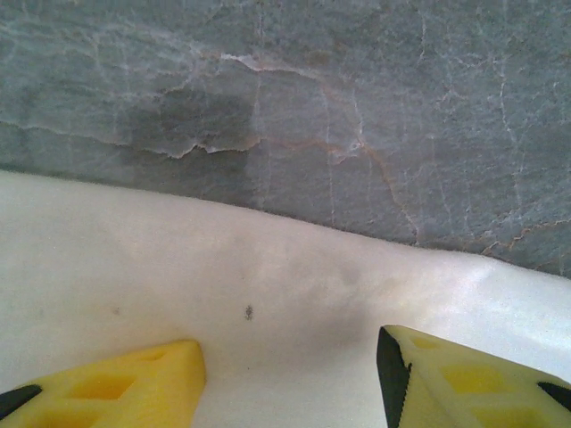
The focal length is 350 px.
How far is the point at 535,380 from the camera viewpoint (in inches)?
2.49

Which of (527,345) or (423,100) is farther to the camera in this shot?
(527,345)

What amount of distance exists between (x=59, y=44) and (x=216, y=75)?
1.26 inches

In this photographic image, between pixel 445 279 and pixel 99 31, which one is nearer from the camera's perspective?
pixel 99 31

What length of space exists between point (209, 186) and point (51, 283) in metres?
0.042

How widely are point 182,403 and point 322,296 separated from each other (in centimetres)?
4.3

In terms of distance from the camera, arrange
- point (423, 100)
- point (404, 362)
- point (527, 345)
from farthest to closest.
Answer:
point (527, 345)
point (423, 100)
point (404, 362)

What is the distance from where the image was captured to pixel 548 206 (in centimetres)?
11.3

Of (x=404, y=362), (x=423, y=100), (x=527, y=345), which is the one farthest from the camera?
(x=527, y=345)

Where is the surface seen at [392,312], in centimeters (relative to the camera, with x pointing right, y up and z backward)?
(3.3, -2.9, -10.3)

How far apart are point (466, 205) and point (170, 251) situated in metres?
0.085

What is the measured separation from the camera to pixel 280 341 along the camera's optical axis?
9.8 centimetres

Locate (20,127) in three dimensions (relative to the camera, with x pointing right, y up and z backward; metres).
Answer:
(-0.054, 0.018, -0.072)

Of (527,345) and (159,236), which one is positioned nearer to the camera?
(159,236)

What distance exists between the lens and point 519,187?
10.9cm

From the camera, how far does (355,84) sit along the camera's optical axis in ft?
0.292

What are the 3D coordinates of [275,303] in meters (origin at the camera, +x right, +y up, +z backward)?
(-0.002, -0.024, -0.094)

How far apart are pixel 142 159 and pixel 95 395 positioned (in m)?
0.050

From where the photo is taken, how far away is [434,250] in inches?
4.12

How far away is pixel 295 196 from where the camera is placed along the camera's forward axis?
91mm

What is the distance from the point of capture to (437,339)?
8.0 cm

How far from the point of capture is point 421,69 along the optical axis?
0.304ft

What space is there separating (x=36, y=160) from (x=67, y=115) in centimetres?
1.2
